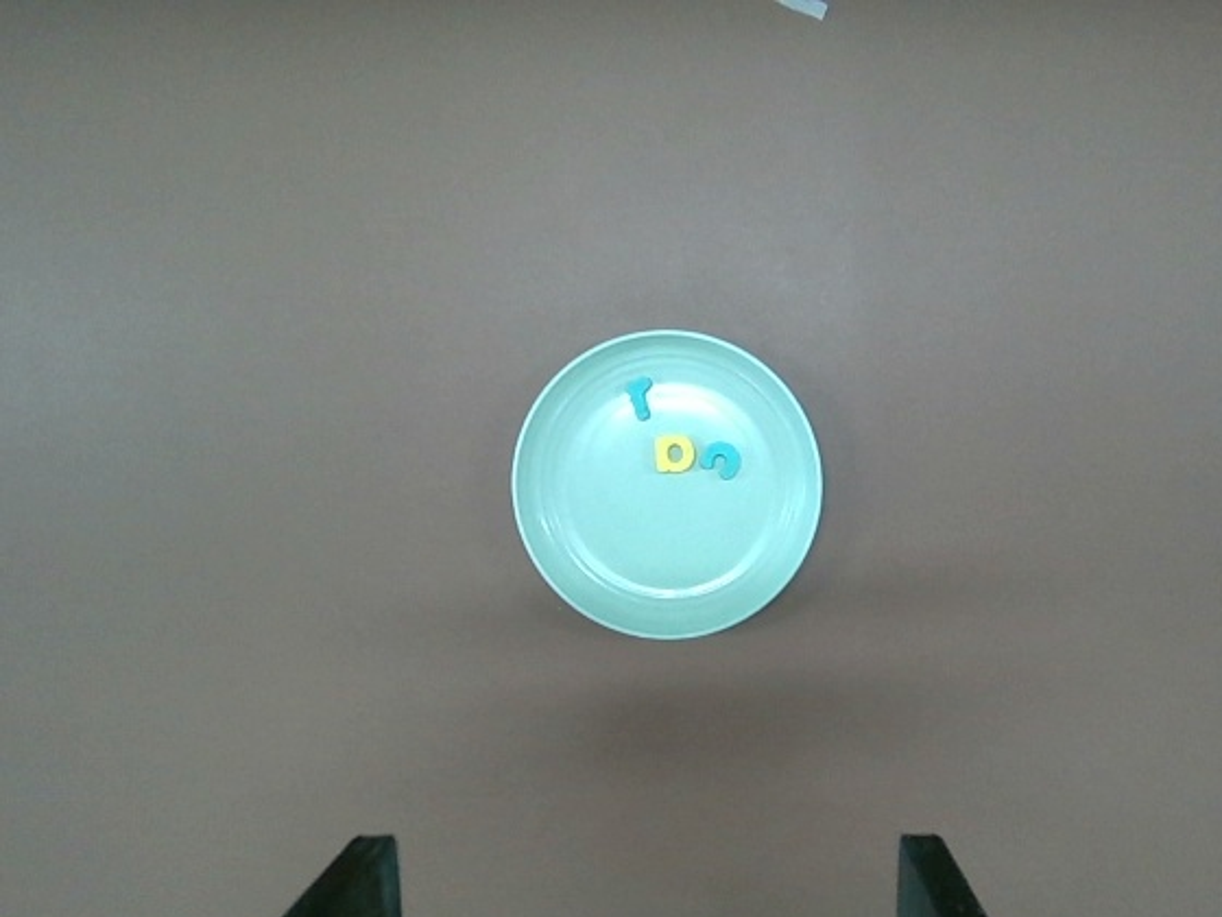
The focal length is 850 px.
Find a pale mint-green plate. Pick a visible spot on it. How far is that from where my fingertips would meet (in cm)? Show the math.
Where the fingertips would meet: pixel (651, 853), depth ≈ 16.4 cm
Pale mint-green plate: pixel (666, 551), depth ≈ 56.4 cm
Ahead = object depth - fingertip depth = 56.4 - 16.4 = 40.0 cm
Right of the fingertips ≈ -1.5 cm
Down from the fingertips ≈ -5.0 cm
Straight-line distance = sqrt(ahead^2 + right^2 + down^2) = sqrt(40.0^2 + (-1.5)^2 + (-5.0)^2) = 40.3 cm
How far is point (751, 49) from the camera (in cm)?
52.9
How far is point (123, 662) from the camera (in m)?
0.591
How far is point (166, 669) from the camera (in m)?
0.591
